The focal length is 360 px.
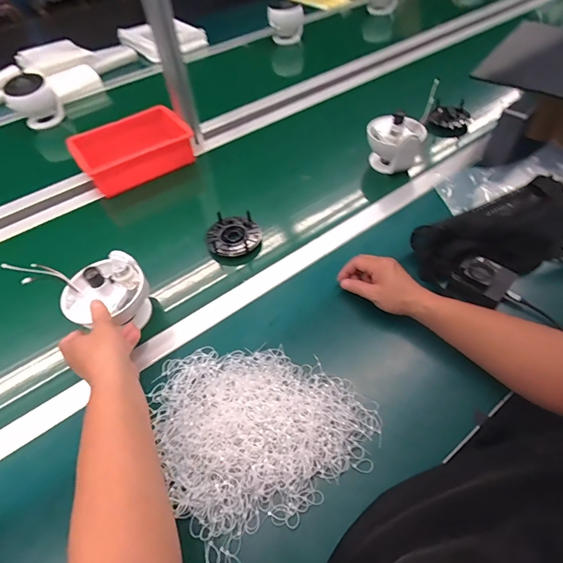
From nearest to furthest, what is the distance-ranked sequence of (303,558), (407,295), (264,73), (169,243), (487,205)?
(303,558), (407,295), (487,205), (169,243), (264,73)

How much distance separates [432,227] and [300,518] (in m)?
0.460

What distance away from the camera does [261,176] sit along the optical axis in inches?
45.95

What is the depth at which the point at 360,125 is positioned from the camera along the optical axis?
3.233 feet

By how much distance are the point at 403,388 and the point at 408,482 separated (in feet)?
0.429

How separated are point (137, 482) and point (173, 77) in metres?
0.760

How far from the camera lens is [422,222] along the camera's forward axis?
0.641 metres

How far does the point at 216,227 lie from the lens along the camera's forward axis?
688 mm

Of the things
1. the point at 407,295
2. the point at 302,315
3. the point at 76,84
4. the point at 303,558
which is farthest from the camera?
the point at 76,84

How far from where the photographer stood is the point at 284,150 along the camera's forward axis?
106.2 centimetres

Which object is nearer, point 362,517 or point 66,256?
point 362,517

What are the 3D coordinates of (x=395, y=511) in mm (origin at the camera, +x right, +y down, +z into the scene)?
(117, 235, 367)

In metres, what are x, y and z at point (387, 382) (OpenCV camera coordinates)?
(0.150, 0.142, 0.505)

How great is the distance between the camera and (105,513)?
0.310 metres

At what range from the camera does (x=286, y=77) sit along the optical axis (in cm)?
132.4

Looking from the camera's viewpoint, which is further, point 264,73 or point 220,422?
point 264,73

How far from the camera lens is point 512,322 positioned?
1.524 feet

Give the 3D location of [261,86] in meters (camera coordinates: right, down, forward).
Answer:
(-0.077, -0.751, 1.381)

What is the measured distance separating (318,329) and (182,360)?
210mm

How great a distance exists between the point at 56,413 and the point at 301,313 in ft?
1.224

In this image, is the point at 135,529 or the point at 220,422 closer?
the point at 135,529

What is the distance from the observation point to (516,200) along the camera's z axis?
626mm

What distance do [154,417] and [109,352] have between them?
0.403 ft
